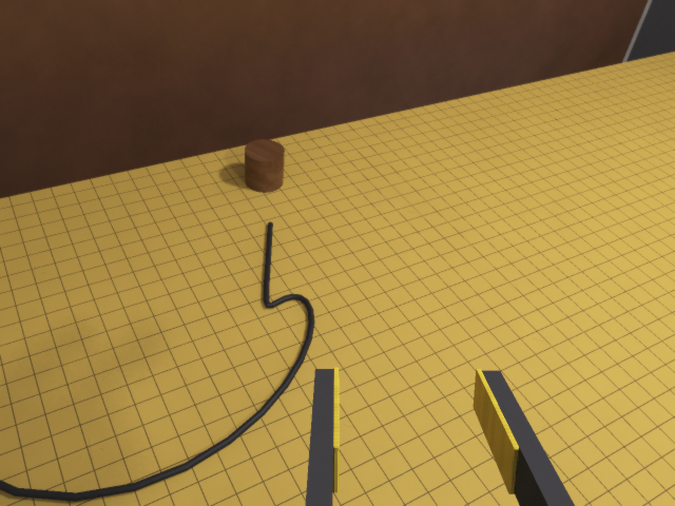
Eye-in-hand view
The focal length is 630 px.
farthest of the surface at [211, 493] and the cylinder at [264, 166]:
cylinder at [264, 166]
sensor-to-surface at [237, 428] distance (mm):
359
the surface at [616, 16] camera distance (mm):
910
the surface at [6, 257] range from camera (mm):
446
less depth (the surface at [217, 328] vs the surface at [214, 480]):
surface at [214, 480]
